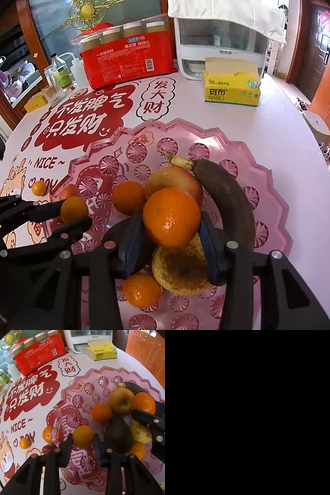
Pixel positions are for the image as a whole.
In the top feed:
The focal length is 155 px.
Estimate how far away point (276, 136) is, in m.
0.256
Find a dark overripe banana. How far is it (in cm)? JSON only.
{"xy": [228, 200], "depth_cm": 14.1}
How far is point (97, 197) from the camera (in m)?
0.192
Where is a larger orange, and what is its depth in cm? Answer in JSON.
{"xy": [171, 217], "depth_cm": 9.6}
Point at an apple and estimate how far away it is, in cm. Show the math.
Position in the image: (170, 178)
Opposite edges: (146, 181), (202, 188)
Size in the image = √((202 − 146)² + (188 − 181)²) = 56 px
Actual size ≈ 6.1 cm
Depth = focal length × actual size ÷ size in the image = 155 × 6.1 ÷ 56 = 16.9 cm
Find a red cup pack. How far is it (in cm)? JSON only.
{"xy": [129, 58], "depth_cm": 35.1}
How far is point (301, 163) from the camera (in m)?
0.219
